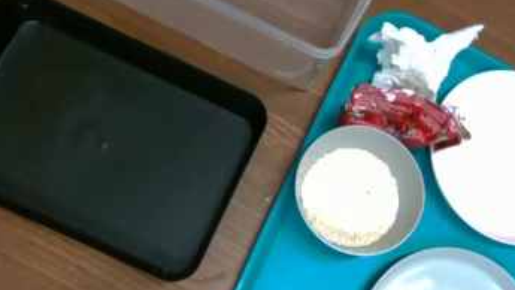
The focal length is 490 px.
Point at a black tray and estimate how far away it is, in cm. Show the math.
Position in the image: (69, 123)
Endpoints: (41, 221), (128, 36)
Size in pixels = sqrt((128 - 41)^2 + (221 - 36)^2) = 204 px
True size ≈ 19.0 cm
Distance from the camera = focal length * true size / size in pixels = 490 * 19.0 / 204 = 45.6 cm
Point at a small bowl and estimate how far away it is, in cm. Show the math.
Position in the image: (361, 138)
Endpoints: (360, 126), (360, 254)
Size in pixels = 254 - 126 = 128 px
True size ≈ 12.0 cm
Distance from the camera = focal length * true size / size in pixels = 490 * 12.0 / 128 = 45.9 cm
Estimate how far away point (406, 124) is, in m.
0.439
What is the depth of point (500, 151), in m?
0.512
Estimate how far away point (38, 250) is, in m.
0.436
